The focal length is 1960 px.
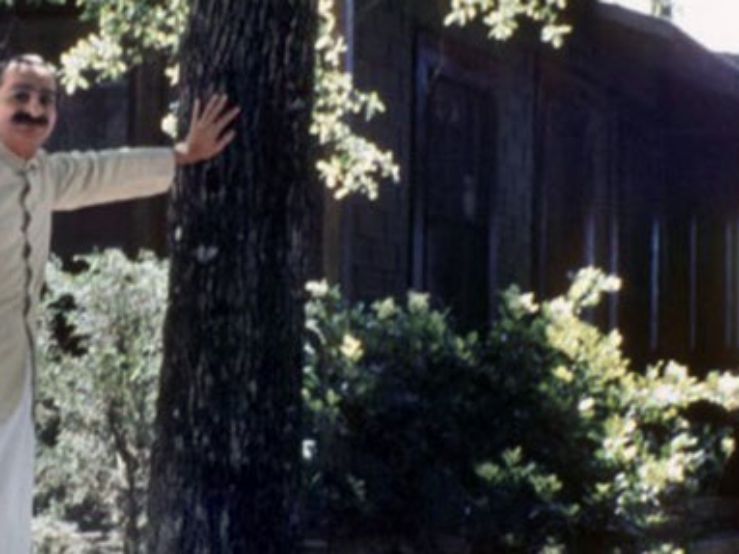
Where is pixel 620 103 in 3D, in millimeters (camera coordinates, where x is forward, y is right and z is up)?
(18326, 2338, 1619)

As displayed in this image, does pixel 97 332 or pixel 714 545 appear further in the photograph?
pixel 714 545

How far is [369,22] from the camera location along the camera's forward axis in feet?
43.0

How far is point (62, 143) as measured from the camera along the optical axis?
1294cm

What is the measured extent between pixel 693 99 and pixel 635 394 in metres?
8.32

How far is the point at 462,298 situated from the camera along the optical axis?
15.0 m

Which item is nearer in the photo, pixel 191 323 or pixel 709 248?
pixel 191 323

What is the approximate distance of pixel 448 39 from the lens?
14443 mm

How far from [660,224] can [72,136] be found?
8.20 meters

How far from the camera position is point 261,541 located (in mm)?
6624

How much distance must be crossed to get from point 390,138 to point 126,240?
2.03 m

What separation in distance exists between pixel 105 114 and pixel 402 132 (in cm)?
212

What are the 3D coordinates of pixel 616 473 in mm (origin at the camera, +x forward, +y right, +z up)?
(10983, 1383, -1102)

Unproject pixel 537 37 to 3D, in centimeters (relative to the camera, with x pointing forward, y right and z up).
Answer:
(1591, 136, 194)

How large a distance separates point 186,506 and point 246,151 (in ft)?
4.02

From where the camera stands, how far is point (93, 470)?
9.73 meters

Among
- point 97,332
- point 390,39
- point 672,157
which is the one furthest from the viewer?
point 672,157

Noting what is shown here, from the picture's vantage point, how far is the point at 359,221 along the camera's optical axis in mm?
12929

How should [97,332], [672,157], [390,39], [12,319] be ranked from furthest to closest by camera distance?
[672,157] → [390,39] → [97,332] → [12,319]

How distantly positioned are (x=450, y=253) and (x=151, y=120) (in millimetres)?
3218

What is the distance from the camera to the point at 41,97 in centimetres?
581

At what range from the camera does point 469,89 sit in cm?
1494

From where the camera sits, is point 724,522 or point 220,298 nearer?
point 220,298
